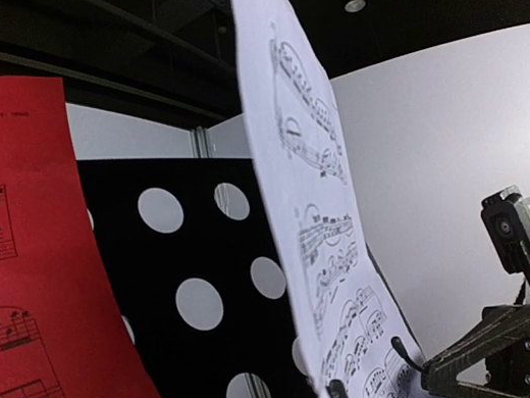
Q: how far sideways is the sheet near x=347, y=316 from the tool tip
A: Looks like 1.0 cm to the right.
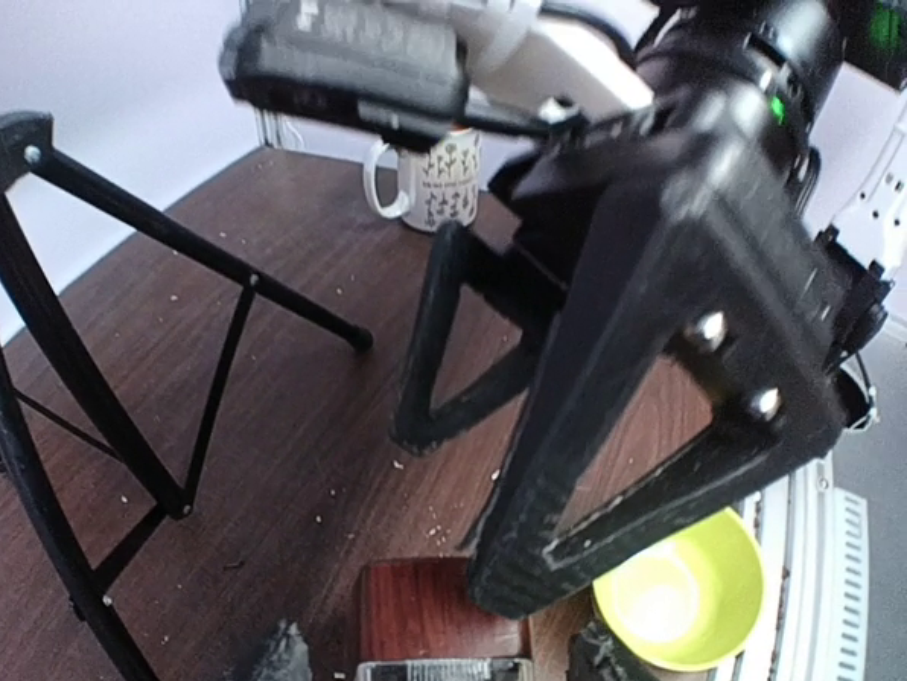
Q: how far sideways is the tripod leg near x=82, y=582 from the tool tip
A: Looks like 12.8 cm to the left.
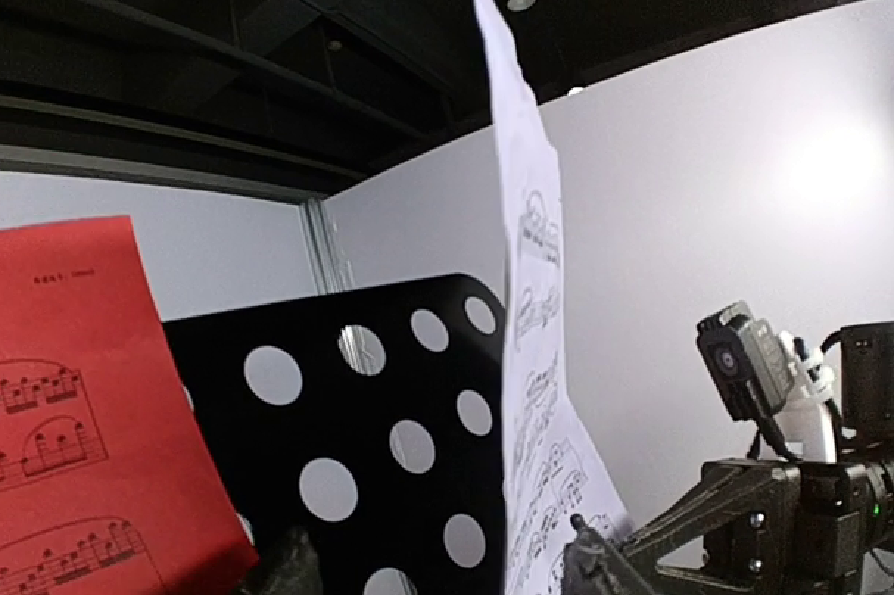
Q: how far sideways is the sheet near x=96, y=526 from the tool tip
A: Looks like 8.4 cm to the left.
